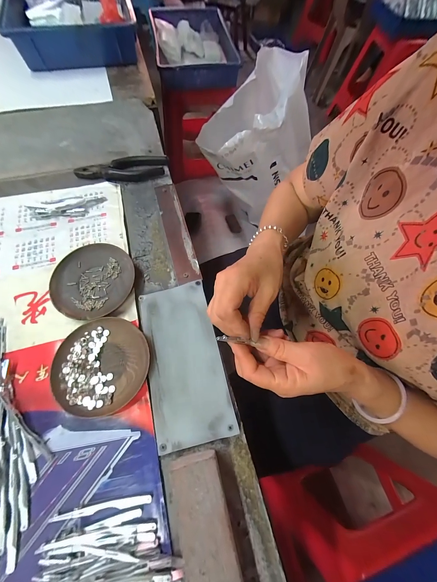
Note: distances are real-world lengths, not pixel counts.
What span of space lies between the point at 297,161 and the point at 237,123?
25.4cm

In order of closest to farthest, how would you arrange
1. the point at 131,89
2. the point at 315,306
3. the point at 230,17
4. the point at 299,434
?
the point at 315,306
the point at 299,434
the point at 131,89
the point at 230,17

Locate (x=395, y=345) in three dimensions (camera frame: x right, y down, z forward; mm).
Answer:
(189, 58, 237)

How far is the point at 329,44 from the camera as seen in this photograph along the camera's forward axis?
4.405 ft

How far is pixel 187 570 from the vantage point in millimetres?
197

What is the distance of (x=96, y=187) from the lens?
40.4 cm

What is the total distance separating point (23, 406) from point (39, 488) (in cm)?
8.9

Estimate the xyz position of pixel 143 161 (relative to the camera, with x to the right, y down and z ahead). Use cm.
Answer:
(-14.3, -24.7, 42.3)

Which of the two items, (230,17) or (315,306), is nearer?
(315,306)

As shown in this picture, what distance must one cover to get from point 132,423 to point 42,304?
8.27 inches

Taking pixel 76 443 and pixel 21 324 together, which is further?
pixel 21 324

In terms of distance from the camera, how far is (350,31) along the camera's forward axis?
1269 millimetres

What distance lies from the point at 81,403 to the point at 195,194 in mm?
1041

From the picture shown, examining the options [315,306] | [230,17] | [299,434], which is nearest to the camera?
[315,306]

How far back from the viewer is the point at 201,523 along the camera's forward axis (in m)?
0.21

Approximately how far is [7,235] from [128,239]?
0.20 meters

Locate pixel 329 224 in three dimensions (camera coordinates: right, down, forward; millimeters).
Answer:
(152, -91, 304)

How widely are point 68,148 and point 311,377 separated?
1.934 ft

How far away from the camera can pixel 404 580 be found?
0.31m

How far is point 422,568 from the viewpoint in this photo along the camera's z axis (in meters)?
0.32

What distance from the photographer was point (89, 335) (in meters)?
0.29

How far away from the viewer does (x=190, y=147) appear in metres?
1.40

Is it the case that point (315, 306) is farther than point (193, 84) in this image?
No
